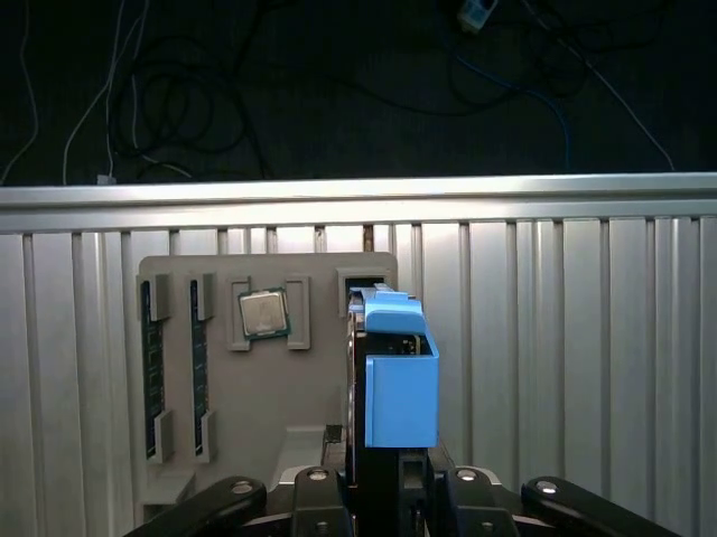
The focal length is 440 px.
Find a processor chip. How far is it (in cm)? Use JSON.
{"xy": [264, 316], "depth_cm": 34.5}
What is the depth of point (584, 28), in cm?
120.4
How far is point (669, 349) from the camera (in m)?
0.376
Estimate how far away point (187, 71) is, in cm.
116.9
